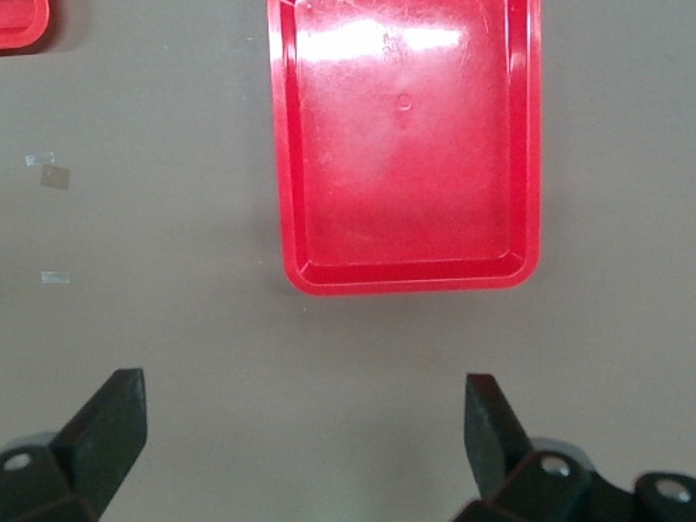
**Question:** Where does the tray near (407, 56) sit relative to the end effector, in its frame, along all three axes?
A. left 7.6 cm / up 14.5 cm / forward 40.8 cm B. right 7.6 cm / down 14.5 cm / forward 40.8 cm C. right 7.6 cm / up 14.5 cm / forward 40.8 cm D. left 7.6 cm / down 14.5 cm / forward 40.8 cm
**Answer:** C.

